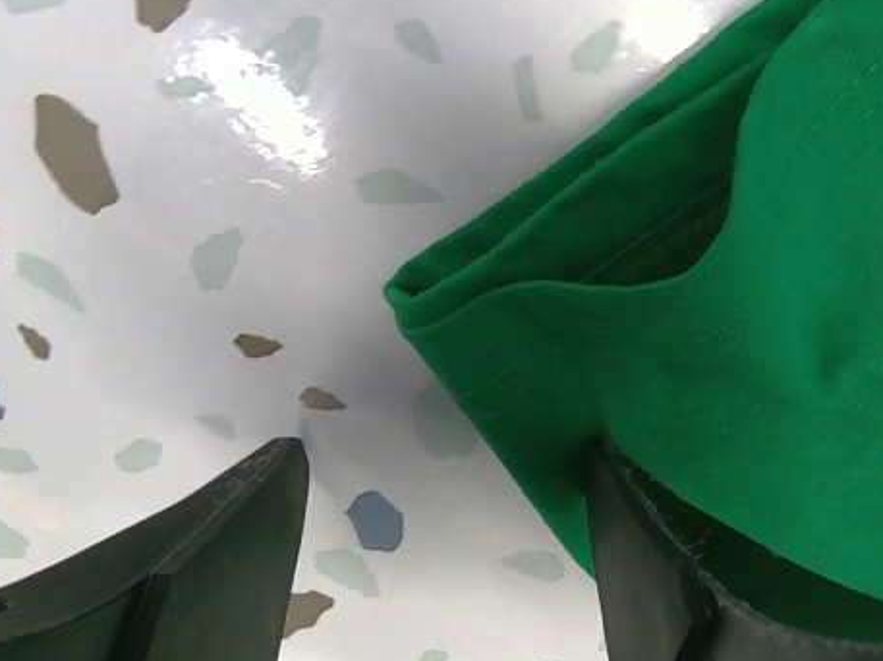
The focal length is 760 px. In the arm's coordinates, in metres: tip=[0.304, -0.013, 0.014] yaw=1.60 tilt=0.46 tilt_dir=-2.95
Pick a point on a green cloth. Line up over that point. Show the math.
Green cloth: at (839, 350)
Going straight down, the gripper lands at: (445, 443)
Error right in the image: about 0.073 m
Error up in the image: about 0.025 m
Image right, in the arm's axes = (cos(yaw), sin(yaw)) = (cos(1.60), sin(1.60)) = (-0.029, 1.000)
Image up, in the arm's axes = (-sin(yaw), cos(yaw)) = (-1.000, -0.029)
Move = error right * image right + error up * image up = 0.073 * (-0.029, 1.000) + 0.025 * (-1.000, -0.029) = (-0.027, 0.072) m
Target = tip + move = (0.304, -0.013) + (-0.027, 0.072) = (0.277, 0.059) m
Length of the move = sqrt((-0.027)^2 + 0.072^2) = 0.077 m
Lined up already (within 0.02 m)? 0.077 >= 0.02, so no
